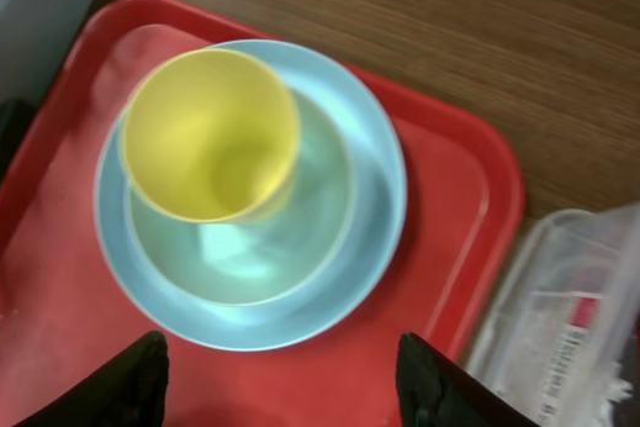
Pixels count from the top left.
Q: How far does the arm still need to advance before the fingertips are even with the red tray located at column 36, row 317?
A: roughly 13.3 centimeters
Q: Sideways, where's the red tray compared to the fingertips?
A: left by 16.2 centimeters
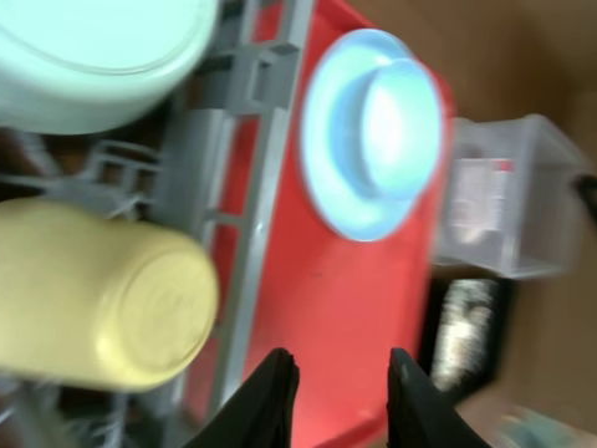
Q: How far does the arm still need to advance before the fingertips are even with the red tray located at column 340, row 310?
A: roughly 24.5 centimeters
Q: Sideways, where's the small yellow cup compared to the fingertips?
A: left by 8.5 centimeters
